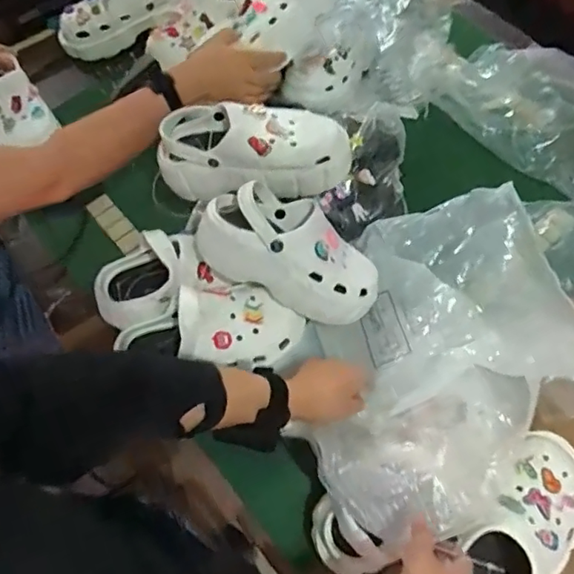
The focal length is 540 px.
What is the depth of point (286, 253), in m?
0.639
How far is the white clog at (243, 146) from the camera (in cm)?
72.3
